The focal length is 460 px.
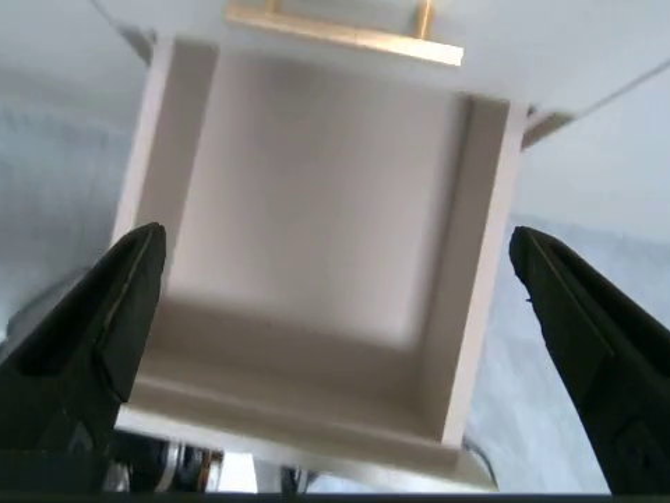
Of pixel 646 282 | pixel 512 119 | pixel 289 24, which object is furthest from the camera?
pixel 646 282

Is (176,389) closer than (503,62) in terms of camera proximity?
No

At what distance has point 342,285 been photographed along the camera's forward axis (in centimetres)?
54.8

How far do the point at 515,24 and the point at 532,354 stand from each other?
2.382 ft

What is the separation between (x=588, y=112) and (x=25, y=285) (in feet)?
3.219

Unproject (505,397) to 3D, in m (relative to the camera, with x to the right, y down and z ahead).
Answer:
(0.315, 0.270, 0.865)

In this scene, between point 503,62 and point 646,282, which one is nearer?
point 503,62

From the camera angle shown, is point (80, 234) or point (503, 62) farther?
point (80, 234)

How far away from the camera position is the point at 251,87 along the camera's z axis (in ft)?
1.760

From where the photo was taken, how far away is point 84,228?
0.885 m

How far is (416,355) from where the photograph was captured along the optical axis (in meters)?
0.548

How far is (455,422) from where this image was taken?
40.3cm

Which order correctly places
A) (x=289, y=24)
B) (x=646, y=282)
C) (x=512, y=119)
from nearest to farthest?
(x=289, y=24), (x=512, y=119), (x=646, y=282)

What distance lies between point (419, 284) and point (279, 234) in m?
0.176

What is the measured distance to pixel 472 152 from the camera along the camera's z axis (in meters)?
0.507

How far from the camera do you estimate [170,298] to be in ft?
1.796

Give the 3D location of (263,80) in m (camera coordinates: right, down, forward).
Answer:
(-0.086, -0.203, 0.537)

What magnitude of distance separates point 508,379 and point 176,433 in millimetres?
675

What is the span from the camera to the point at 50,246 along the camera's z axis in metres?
0.884

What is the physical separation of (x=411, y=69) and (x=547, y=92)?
0.103 meters

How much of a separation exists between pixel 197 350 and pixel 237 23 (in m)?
0.388

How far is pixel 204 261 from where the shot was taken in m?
0.548

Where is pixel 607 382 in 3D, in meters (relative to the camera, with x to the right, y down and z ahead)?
(0.052, 0.025, 0.091)
